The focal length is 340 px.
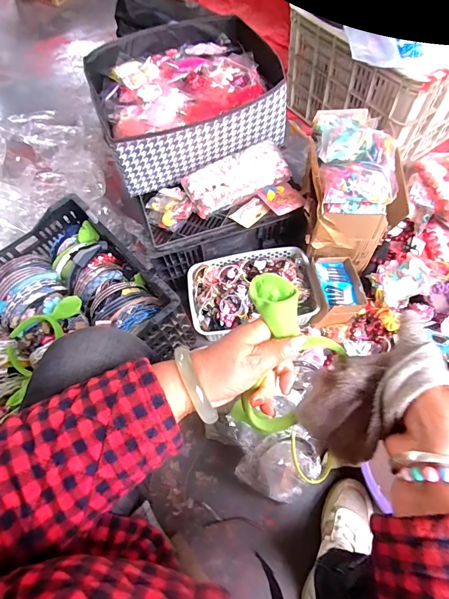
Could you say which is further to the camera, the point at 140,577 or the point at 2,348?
the point at 2,348

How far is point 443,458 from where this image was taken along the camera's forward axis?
9.88 inches

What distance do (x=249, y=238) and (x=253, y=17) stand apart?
134.9 centimetres

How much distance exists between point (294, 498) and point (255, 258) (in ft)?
1.757

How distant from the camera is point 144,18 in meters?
1.254

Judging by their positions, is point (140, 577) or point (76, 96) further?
point (76, 96)

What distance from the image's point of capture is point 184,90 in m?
0.755

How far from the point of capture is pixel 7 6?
174.2cm

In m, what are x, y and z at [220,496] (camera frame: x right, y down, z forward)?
(-0.009, 0.410, 0.710)

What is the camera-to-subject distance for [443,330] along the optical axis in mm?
793

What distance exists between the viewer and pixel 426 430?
264 mm

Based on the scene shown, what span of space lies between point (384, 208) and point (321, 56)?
591mm

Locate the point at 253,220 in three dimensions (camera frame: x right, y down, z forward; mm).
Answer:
(67, -182, 789)

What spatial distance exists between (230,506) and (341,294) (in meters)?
0.510

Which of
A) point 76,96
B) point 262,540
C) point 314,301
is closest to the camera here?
point 262,540

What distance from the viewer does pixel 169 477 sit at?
0.726 metres

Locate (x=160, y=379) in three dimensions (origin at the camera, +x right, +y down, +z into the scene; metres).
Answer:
(-0.055, 0.069, 0.293)

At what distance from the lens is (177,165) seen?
77.2 cm

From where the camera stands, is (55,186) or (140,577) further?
(55,186)

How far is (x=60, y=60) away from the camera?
152.4 centimetres

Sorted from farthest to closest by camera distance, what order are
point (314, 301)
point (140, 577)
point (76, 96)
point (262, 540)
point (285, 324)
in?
1. point (76, 96)
2. point (314, 301)
3. point (262, 540)
4. point (285, 324)
5. point (140, 577)

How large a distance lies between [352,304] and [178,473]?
1.741ft

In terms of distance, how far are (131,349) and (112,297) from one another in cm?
37.5
